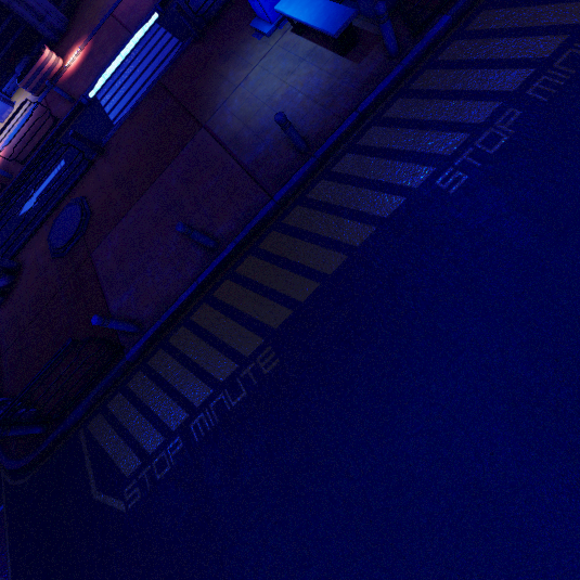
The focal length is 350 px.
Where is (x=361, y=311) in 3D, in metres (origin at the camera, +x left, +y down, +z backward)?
(-1.24, 0.35, -5.90)

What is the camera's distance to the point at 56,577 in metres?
7.73

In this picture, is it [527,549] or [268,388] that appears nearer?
[527,549]

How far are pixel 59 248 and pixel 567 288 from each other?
1295 cm

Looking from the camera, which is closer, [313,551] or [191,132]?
[313,551]

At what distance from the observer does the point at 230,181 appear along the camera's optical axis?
27.0ft

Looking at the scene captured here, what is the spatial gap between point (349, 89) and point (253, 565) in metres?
8.91

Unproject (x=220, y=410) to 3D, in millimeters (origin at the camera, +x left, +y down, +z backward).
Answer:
(1298, 2263, -6809)

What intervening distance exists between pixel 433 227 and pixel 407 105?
2736mm

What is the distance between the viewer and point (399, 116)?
6.57 metres

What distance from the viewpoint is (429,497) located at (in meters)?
4.73

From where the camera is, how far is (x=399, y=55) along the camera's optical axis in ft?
22.1

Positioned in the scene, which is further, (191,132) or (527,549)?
(191,132)

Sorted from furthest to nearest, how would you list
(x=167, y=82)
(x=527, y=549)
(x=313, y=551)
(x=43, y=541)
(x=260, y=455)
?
1. (x=167, y=82)
2. (x=43, y=541)
3. (x=260, y=455)
4. (x=313, y=551)
5. (x=527, y=549)

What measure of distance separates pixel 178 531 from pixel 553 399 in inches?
254

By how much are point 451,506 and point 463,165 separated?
5.12m

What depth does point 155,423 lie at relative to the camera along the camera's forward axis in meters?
7.55

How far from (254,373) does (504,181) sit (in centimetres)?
540

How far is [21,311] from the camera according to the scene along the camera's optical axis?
1144cm

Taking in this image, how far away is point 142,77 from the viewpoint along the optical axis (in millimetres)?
12579

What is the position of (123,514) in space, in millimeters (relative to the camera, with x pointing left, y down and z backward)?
(3285, 4419, -7304)

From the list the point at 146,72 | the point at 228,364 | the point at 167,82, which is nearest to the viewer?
the point at 228,364

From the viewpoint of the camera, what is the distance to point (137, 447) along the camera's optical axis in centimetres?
762
